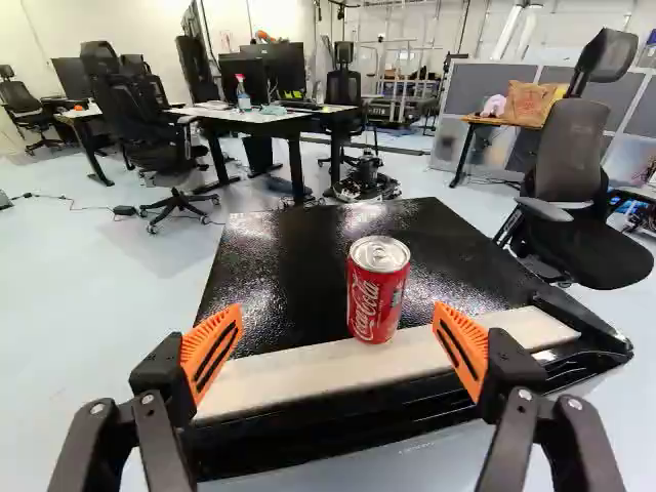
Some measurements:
> Give the true size of the red drink can @ 377,292 along its longest axis. (Unit: inches) Number only.
4.4
> Determine the physical width of the red drink can @ 377,292. (Unit: inches) Number only.
2.1
> What's the distance to the red drink can @ 377,292 from the camera position? (Unit: inches) Number only.
8.4
